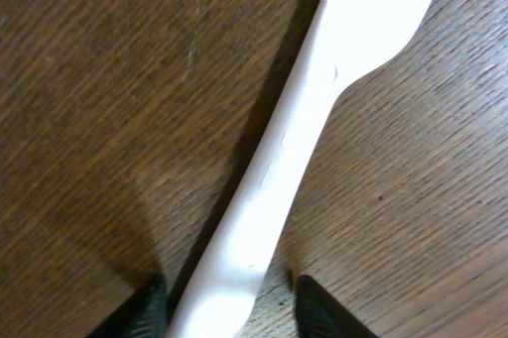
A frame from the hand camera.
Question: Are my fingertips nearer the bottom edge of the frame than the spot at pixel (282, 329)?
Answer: no

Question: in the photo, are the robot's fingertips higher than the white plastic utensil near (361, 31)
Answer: no

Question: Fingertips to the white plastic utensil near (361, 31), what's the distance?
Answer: approx. 7.6cm

